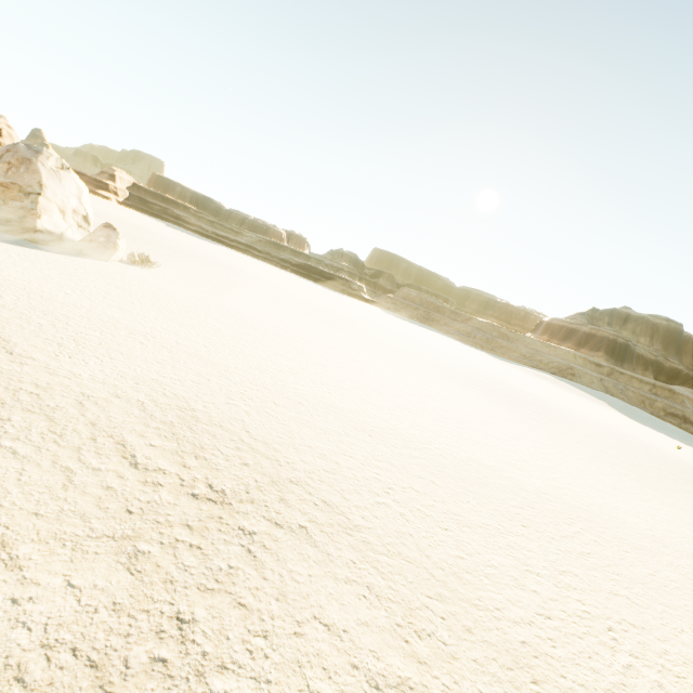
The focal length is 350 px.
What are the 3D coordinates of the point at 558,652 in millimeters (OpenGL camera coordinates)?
(2637, -3811, -4316)

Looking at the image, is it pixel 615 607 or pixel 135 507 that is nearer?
pixel 135 507

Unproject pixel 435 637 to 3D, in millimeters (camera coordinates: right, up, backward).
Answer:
(995, -3240, -3861)

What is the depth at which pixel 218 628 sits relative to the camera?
310cm

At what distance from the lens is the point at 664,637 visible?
5.41m

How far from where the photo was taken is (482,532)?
633 cm

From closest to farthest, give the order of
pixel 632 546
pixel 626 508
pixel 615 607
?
pixel 615 607 → pixel 632 546 → pixel 626 508

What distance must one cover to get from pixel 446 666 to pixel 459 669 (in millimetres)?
151

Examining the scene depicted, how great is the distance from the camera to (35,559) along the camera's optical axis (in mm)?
3072

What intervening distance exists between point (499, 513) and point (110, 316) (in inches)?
435

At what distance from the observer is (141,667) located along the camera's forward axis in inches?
104

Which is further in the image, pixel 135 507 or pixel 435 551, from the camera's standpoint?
pixel 435 551

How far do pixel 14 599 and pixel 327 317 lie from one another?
2785cm

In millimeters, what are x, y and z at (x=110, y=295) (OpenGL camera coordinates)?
(-8008, 1749, -11781)

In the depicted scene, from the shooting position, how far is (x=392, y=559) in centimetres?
478

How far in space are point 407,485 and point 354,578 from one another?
9.68 feet

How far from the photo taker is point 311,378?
11367 mm

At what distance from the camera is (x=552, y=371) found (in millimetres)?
74562

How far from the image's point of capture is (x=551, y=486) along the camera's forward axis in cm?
1016

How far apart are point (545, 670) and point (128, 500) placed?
5.20 m

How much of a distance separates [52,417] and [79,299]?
22.4 ft

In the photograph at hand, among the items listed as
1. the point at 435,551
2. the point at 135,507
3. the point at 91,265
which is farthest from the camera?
the point at 91,265

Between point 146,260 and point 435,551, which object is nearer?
point 435,551
